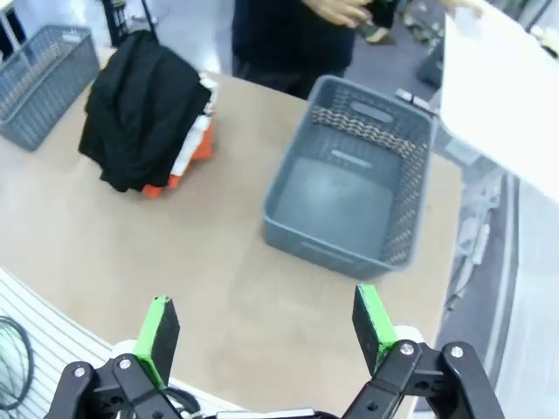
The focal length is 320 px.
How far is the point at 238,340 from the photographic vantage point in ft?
1.545

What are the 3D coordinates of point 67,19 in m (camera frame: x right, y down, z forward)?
(-1.990, -1.858, 2.067)

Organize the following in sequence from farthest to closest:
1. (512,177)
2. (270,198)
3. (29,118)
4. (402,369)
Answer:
(512,177) → (29,118) → (270,198) → (402,369)

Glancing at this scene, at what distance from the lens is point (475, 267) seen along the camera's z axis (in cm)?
152.1

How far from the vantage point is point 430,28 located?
222.8cm

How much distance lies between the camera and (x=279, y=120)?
0.631 metres

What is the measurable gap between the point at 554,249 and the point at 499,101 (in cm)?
101.5

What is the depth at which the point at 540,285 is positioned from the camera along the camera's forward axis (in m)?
1.233

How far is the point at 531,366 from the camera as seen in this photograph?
104.0 centimetres

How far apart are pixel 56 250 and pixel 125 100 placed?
1.017 feet

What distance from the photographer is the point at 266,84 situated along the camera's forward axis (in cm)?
85.6

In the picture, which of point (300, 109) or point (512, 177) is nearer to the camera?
point (300, 109)

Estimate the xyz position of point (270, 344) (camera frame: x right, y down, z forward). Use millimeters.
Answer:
(-15, 199, 473)

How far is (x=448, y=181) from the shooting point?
61.7 cm

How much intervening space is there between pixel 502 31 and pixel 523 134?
705 millimetres

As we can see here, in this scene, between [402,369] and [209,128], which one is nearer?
[402,369]

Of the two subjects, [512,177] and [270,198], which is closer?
[270,198]

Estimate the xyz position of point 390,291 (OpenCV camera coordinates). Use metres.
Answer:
(0.192, 0.128, 0.520)

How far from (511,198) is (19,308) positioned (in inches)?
97.97

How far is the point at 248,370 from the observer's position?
45.4 centimetres

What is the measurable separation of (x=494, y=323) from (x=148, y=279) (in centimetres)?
174.4

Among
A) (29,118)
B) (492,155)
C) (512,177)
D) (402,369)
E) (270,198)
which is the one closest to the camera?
(402,369)

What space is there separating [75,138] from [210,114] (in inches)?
13.84
